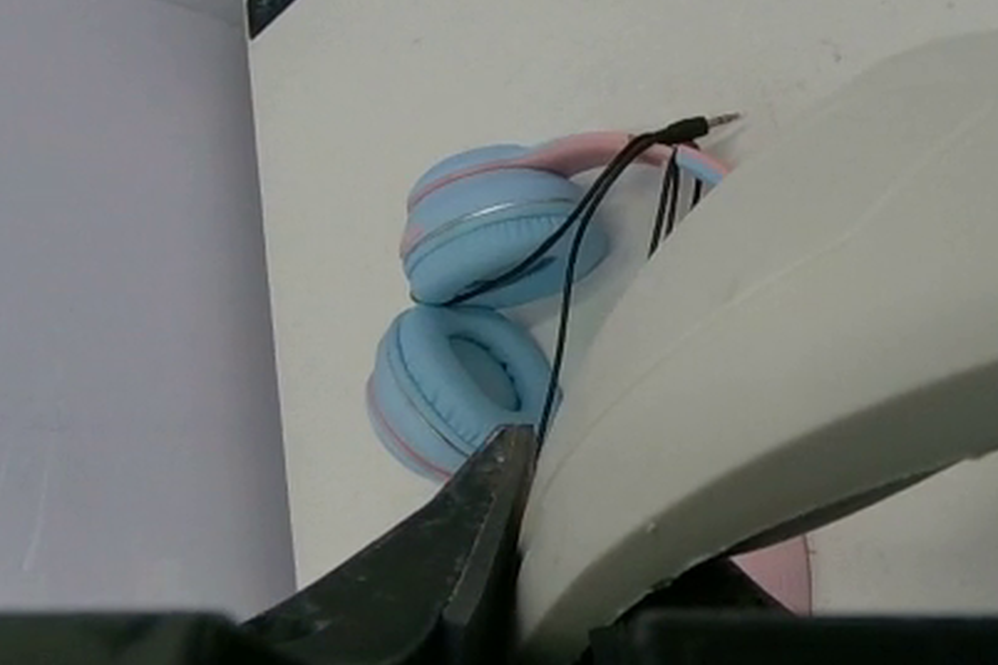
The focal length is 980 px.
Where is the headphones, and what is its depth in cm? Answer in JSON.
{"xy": [500, 234], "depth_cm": 38.0}
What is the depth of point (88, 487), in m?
0.527
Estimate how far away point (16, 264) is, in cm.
53.2
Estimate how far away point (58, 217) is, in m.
0.557
